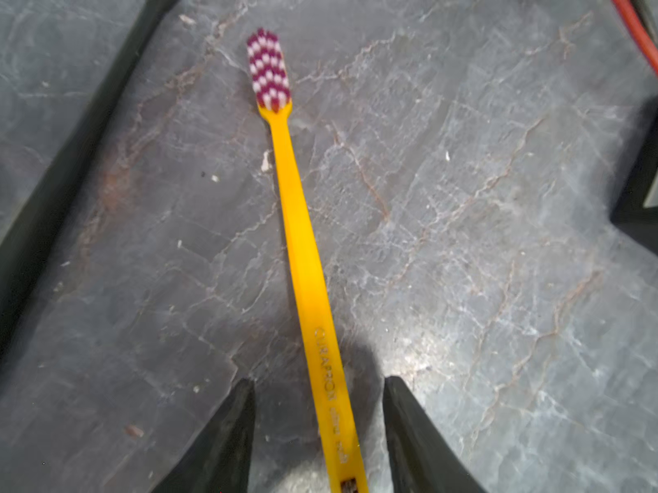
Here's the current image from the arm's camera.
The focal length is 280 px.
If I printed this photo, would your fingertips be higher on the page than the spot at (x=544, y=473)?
Yes.

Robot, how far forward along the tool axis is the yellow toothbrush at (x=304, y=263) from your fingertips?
0.021 metres along the approach axis.

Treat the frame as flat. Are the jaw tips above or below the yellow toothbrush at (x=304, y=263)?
In the frame, the jaw tips are below the yellow toothbrush at (x=304, y=263).

